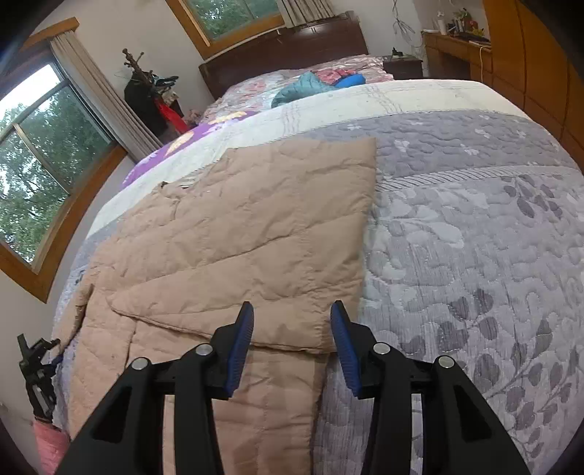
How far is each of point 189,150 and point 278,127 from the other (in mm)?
289

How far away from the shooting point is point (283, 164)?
0.255 meters

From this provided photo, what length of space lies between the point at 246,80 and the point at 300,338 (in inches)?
99.98

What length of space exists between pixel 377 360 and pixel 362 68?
198.5 centimetres

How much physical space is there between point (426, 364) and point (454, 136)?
0.913ft

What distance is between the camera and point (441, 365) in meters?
0.061

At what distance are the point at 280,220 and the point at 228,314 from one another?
0.095 m

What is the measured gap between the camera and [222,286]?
7.61 inches

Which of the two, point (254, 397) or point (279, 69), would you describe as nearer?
point (254, 397)

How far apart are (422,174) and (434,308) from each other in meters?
0.138

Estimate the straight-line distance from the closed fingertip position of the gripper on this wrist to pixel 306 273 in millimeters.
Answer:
42

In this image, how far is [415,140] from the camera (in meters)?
0.222

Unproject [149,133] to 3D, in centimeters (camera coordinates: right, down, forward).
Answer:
(-133.9, -108.7, 157.8)

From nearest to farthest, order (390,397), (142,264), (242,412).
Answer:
(390,397) → (242,412) → (142,264)

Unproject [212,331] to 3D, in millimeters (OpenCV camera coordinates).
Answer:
(-67, 68, 171)

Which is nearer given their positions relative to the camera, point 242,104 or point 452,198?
point 452,198

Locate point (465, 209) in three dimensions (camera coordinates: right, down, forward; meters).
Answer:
(0.157, -0.037, 0.158)

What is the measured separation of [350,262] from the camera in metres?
0.156

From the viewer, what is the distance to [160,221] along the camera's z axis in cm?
31.5

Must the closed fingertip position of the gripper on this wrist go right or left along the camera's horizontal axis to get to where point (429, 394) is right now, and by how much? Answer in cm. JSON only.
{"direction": "right", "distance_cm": 4.9}

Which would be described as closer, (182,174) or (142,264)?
(142,264)

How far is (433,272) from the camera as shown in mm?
146

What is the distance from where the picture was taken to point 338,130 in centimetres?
28.8

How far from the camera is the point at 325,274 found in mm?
159

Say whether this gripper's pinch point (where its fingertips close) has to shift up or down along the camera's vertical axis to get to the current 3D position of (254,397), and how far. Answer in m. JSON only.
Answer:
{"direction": "down", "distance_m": 0.066}

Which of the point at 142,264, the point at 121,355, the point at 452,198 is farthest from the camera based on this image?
the point at 142,264

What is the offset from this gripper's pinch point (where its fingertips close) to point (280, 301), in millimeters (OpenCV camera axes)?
(-10, 2, 33)
